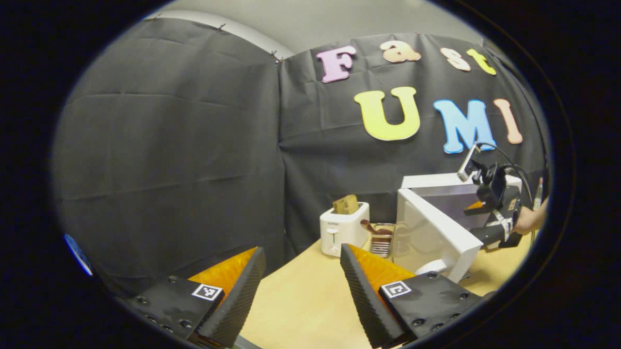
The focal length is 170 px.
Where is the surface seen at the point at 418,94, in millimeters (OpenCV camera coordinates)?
(605, -492, 688)

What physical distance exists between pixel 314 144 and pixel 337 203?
46.4 cm

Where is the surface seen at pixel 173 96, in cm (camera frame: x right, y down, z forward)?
(-59.6, -39.0, 47.2)

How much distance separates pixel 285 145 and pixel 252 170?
0.966 ft

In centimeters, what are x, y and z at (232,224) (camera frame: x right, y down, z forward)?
(-35.9, 26.8, 69.2)

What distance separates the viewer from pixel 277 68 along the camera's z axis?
113.1 cm

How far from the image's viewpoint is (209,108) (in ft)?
2.096

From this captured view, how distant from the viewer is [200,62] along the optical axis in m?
0.559

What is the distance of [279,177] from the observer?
971mm

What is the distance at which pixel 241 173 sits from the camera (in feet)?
2.523

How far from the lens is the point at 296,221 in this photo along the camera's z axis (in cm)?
103.5

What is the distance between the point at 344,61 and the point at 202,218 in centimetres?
134.2

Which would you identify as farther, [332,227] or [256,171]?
[256,171]

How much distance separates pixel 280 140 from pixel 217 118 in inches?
17.02

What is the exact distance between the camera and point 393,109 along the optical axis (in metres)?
0.763

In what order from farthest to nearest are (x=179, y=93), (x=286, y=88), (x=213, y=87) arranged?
1. (x=286, y=88)
2. (x=213, y=87)
3. (x=179, y=93)

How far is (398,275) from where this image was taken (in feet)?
0.257

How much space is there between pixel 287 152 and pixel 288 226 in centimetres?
54.0

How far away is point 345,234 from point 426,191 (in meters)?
0.292

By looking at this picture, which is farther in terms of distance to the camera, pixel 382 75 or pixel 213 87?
pixel 382 75

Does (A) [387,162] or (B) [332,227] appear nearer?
(B) [332,227]

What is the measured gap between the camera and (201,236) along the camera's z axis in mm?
554

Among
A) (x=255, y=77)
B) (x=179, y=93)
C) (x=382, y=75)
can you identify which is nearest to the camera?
(x=179, y=93)
